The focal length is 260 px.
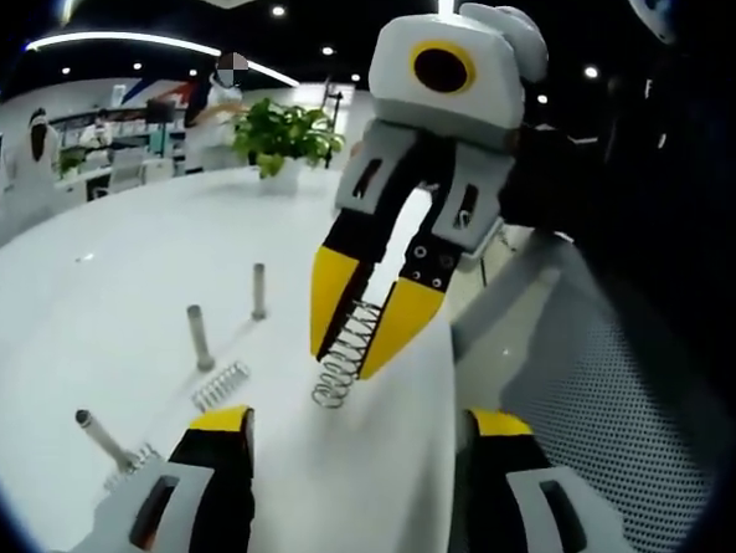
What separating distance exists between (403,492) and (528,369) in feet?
0.451

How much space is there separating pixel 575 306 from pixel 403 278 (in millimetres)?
163

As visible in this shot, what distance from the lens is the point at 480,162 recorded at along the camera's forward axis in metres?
0.118

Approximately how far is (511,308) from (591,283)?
0.316ft

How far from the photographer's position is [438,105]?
10.4 centimetres

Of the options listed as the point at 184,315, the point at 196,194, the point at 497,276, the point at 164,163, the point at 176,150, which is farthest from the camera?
the point at 176,150

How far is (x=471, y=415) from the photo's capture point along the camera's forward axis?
96 mm

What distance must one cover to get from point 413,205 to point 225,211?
769 mm

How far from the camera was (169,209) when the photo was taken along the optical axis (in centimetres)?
53.5

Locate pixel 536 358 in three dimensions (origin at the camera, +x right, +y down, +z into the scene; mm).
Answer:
(140, 66, 177)

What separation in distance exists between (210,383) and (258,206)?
58.3 cm

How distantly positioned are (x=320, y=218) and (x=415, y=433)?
0.564 metres

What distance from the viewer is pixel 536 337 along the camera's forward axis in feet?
0.624

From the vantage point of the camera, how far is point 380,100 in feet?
0.382

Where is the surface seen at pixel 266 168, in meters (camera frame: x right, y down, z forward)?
(-0.308, -0.332, 0.713)

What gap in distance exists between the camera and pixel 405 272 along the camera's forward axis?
4.28 inches

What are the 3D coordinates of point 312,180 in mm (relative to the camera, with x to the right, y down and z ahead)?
(-276, -478, 1232)

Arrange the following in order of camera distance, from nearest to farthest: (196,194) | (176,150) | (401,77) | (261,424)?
(401,77), (261,424), (196,194), (176,150)

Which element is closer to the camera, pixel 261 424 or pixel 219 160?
pixel 261 424

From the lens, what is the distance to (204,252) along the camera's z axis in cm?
36.1

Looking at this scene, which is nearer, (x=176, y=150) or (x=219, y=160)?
(x=219, y=160)

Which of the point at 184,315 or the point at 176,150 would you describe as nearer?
the point at 184,315

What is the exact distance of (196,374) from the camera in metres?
0.171
